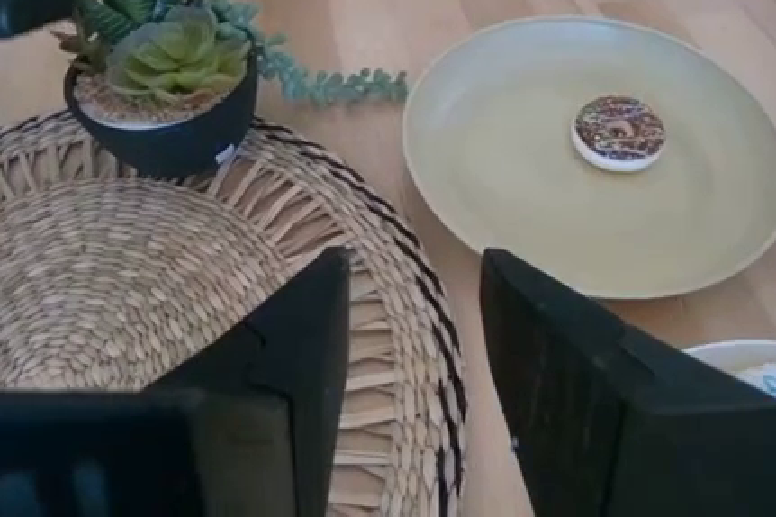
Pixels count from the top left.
If the arm was aimed at the small potted succulent @ x=161, y=67 but stopped at the small brown donut @ x=618, y=130, on which side of its target did it miss, left or right?

right

A person stands opposite the camera, facing it. Is 'reach left from the small brown donut @ x=618, y=130' the right advice for getting the small potted succulent @ x=161, y=67?

no

